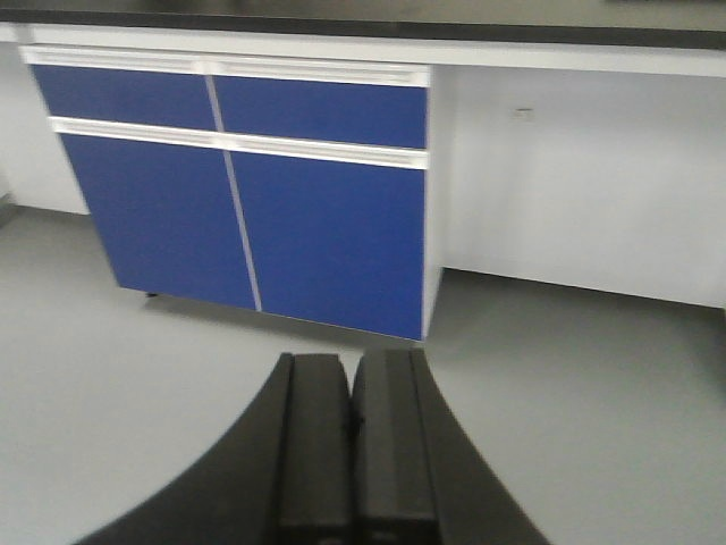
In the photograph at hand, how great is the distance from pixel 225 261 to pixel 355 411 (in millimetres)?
1173

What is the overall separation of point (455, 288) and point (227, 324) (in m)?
0.60

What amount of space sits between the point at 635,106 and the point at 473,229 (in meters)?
0.46

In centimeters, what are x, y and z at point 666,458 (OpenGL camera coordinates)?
(58.5, -38.9, -104.9)

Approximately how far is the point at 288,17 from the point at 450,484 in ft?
2.92

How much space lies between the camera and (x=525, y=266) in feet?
4.72

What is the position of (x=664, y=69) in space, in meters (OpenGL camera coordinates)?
(0.423, 0.242, -0.764)

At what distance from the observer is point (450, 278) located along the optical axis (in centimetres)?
152.3

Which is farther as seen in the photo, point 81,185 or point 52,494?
point 81,185

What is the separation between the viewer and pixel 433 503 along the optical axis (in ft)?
0.24

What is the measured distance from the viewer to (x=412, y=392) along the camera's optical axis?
0.330 feet

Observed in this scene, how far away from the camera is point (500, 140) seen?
125.5 centimetres

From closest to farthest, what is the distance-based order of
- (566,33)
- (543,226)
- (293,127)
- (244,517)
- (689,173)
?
(244,517)
(566,33)
(293,127)
(689,173)
(543,226)

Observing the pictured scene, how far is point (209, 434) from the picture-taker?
1.13 metres

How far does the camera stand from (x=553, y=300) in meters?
1.42

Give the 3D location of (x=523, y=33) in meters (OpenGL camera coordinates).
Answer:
(0.237, 0.297, -0.777)

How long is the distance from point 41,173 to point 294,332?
1019mm

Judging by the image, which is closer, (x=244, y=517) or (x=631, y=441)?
(x=244, y=517)

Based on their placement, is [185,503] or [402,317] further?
[402,317]

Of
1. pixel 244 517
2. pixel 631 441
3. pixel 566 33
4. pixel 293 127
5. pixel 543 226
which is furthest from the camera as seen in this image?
pixel 543 226

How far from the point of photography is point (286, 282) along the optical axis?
1.23 metres

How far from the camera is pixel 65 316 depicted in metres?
1.46

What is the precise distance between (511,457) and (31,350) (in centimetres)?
113.0
